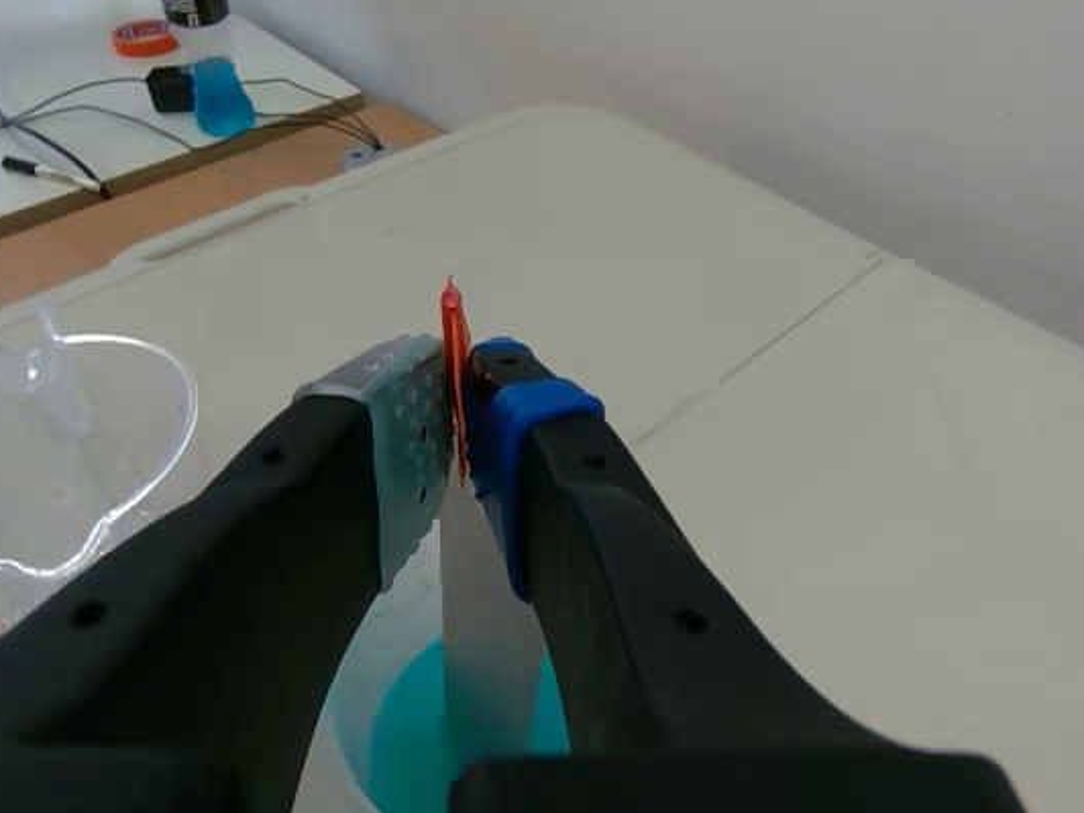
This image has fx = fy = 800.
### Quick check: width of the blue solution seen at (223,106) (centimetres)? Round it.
approximately 6 cm

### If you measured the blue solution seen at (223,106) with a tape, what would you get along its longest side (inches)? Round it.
approximately 3 in

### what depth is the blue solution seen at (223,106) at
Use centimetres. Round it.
approximately 94 cm

